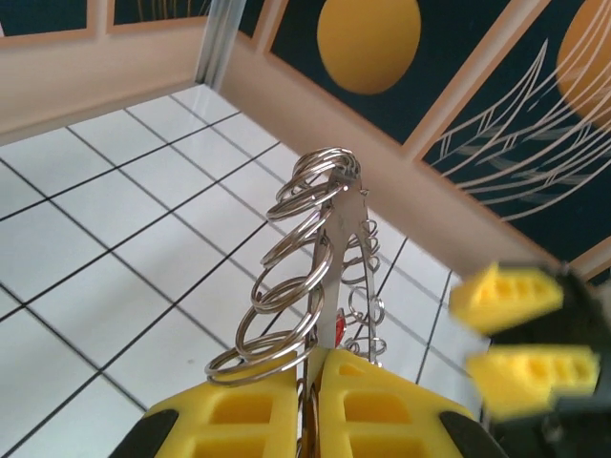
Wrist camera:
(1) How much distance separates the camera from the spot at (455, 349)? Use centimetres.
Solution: 57.0 cm
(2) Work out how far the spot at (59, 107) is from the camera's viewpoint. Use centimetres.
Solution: 54.3 cm
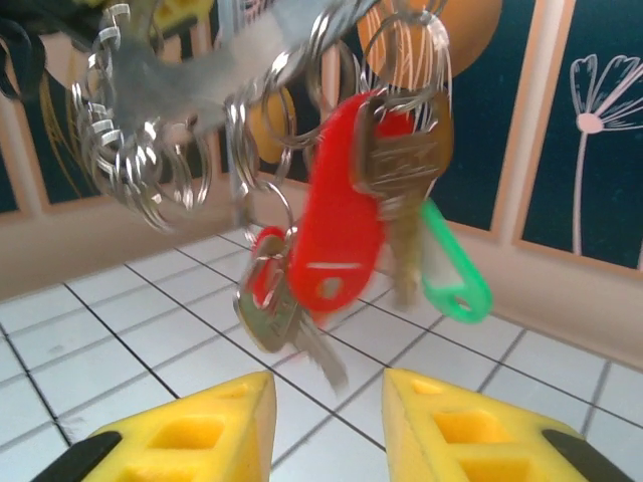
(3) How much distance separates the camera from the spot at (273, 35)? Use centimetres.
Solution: 8.2 cm
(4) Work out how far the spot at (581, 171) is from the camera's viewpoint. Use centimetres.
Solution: 49.2 cm
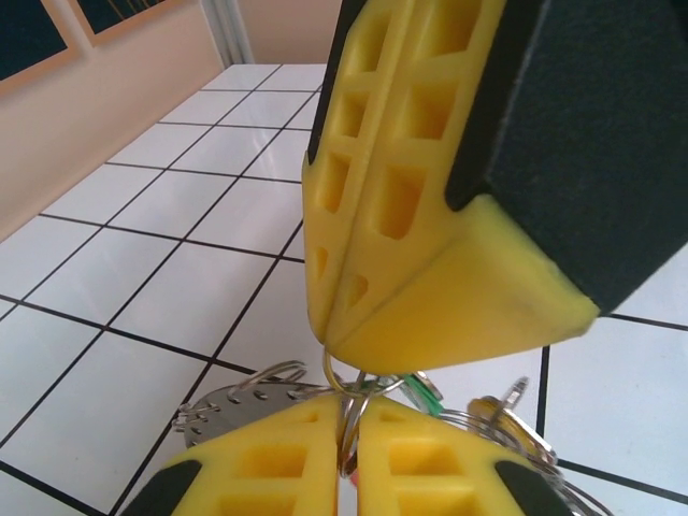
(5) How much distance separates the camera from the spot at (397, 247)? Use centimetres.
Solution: 5.7 cm
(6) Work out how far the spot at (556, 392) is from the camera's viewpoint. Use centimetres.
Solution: 23.1 cm
